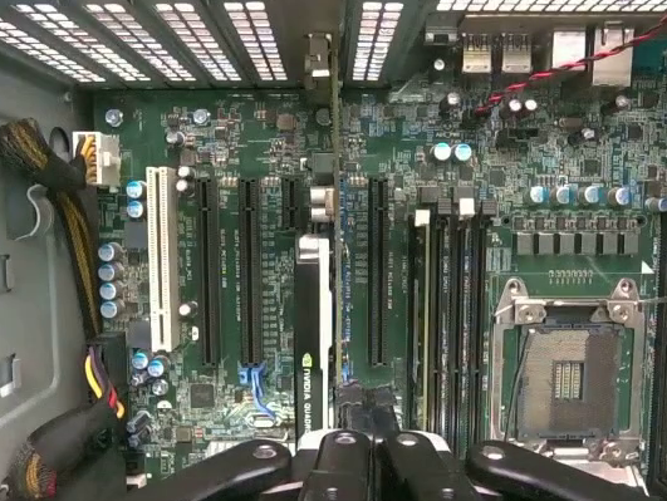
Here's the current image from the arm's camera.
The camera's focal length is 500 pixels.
<question>How far off is point <49, 298> from whoever took this picture in centimeters?</question>
<answer>Point <49, 298> sits about 21.2 cm away.</answer>
<question>For my depth test, please say which of point <279, 3> and point <160, 237> is the farther object.</question>
<answer>I'd go with point <160, 237>.</answer>
<question>What depth does the camera see point <621, 283> at in centimeters?</question>
<answer>It's roughly 24.1 cm from the lens.</answer>
<question>What's the depth of point <461, 45> in this frame in centimeters?</question>
<answer>It's roughly 22.1 cm from the lens.</answer>
<question>Tell me the distance from the viewpoint to point <210, 231>. I need it in centimeters.</question>
<answer>It's roughly 23.2 cm from the lens.</answer>
